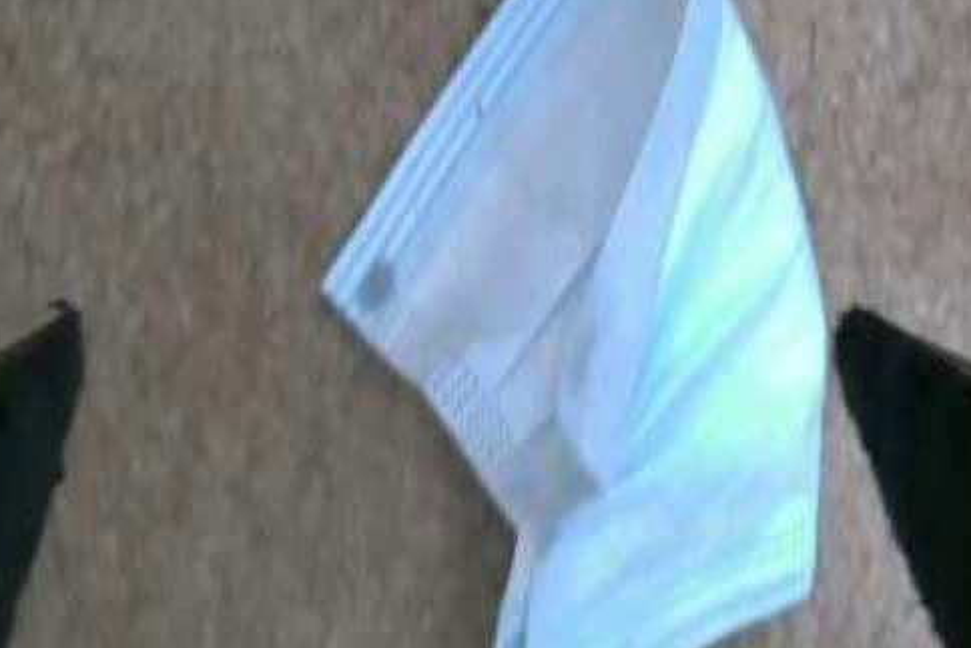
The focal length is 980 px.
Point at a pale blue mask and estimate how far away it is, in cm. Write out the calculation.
Location: (626, 342)
Edges: (405, 378), (807, 217)
Size in the image = √((807 − 405)² + (378 − 217)²) = 433 px
Physical size ≈ 9.0 cm
Depth = focal length × physical size / size in the image = 980 × 9.0 / 433 = 20.4 cm
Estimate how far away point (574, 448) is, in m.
0.189
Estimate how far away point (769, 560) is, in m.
0.226
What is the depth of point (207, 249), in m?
0.187
